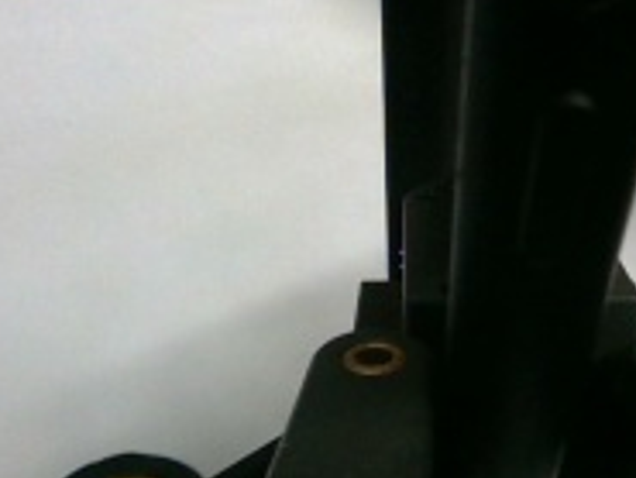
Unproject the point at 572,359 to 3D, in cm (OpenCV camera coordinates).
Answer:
(2.3, 1.1, 6.6)

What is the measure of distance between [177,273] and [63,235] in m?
0.042

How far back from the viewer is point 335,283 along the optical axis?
11.06 inches

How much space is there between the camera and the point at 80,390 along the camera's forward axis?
0.235m

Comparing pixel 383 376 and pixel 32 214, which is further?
pixel 32 214

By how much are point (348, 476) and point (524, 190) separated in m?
0.027

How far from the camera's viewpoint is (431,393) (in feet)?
0.233

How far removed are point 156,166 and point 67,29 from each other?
0.350 feet

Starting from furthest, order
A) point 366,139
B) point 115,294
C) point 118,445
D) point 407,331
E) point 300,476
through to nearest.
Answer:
point 366,139 > point 115,294 > point 118,445 > point 407,331 > point 300,476

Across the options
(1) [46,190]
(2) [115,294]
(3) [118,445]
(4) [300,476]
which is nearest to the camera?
(4) [300,476]

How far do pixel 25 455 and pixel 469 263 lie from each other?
0.620 ft

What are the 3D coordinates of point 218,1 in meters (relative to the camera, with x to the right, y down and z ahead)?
(-0.053, -0.130, 0.413)

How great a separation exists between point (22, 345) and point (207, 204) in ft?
0.287

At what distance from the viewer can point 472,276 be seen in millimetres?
64

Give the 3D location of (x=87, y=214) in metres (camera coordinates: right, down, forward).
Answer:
(-0.083, -0.009, 0.286)

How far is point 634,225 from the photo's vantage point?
336mm

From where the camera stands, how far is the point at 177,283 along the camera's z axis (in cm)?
27.0

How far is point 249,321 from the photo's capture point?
262mm

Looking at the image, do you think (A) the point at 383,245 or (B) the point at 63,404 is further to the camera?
(A) the point at 383,245

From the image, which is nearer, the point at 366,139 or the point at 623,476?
the point at 623,476

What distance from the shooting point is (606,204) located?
0.056 meters

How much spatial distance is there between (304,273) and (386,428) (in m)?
0.217

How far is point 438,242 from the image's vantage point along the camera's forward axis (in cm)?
8.9
